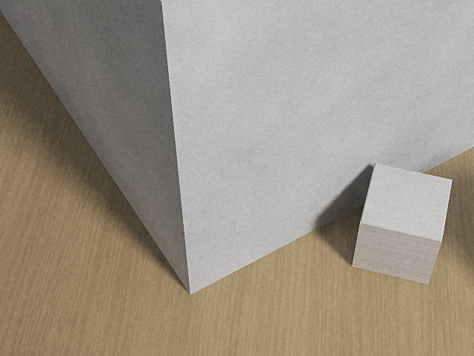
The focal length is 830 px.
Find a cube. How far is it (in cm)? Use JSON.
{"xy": [402, 223], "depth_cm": 47.0}
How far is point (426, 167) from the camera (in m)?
0.552
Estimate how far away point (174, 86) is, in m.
0.363
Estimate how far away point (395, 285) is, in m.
0.499
